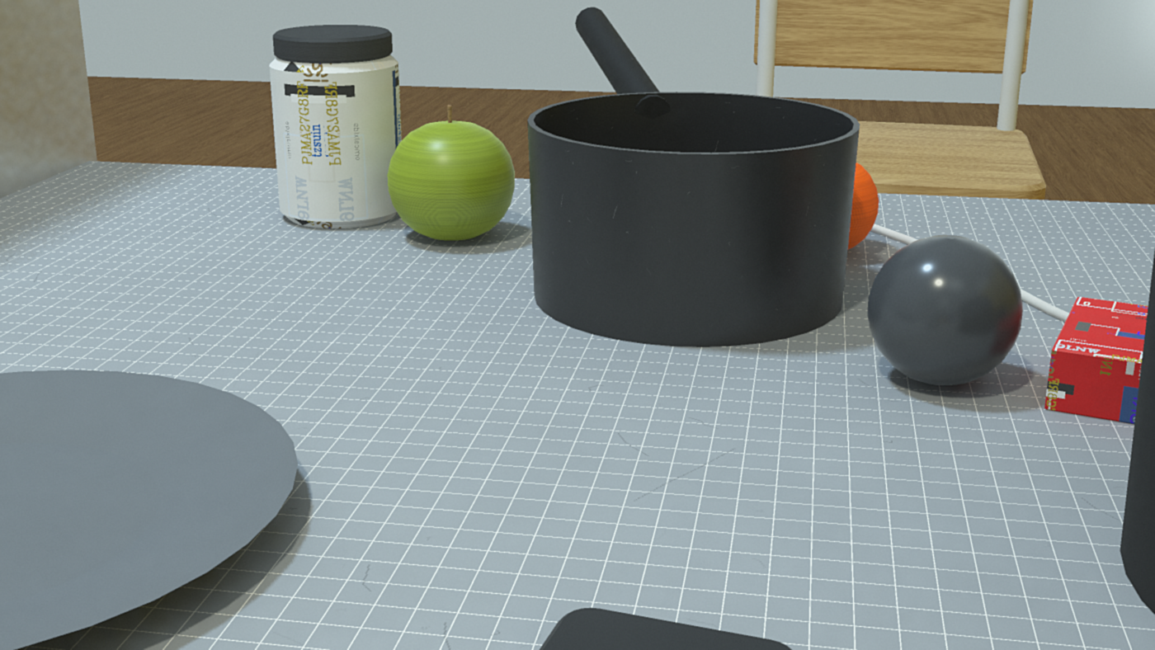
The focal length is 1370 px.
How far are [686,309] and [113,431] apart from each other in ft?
0.87

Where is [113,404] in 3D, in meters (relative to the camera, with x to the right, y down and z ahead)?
(-0.190, 0.033, 0.563)

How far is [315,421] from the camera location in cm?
57.7

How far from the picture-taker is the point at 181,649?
1.353 feet

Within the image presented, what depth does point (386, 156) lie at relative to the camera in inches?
34.02

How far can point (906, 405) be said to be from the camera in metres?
0.59

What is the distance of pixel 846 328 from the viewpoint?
0.69m

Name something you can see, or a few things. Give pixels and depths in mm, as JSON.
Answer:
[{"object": "pot", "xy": [687, 211], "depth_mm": 639}]

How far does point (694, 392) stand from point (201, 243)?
0.37 metres

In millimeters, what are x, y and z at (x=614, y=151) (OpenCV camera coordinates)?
(17, -81, 640)

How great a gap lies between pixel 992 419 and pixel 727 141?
27.1 cm

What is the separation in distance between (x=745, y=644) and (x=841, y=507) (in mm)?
115

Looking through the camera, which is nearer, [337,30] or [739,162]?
[739,162]

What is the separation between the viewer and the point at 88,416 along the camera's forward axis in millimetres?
557

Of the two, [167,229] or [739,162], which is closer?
[739,162]

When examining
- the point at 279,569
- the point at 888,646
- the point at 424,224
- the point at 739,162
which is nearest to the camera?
the point at 888,646

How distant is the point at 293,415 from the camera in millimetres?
582

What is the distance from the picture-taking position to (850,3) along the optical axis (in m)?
2.15
